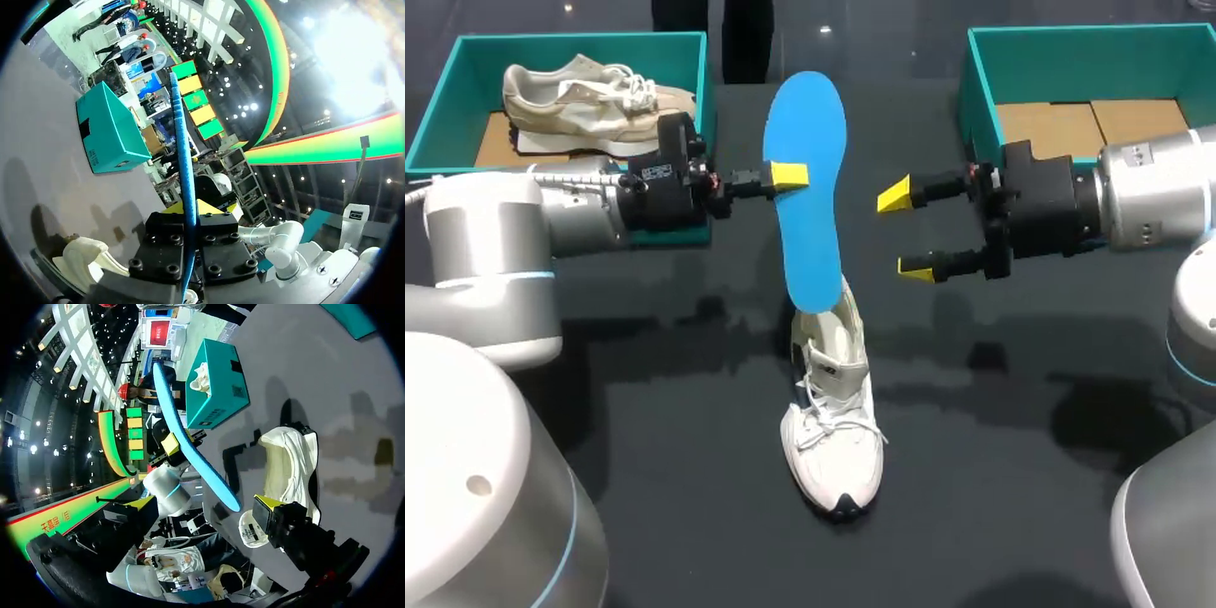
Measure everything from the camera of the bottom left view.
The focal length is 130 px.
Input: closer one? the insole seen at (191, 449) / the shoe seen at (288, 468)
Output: insole
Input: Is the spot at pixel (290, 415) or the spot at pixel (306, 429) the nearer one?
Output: spot at pixel (306, 429)
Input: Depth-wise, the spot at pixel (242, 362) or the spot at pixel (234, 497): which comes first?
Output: spot at pixel (234, 497)
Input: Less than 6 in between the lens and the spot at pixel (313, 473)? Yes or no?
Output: No.
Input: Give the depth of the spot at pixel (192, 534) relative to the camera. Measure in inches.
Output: 73.4
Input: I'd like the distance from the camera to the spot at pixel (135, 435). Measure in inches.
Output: 267.0
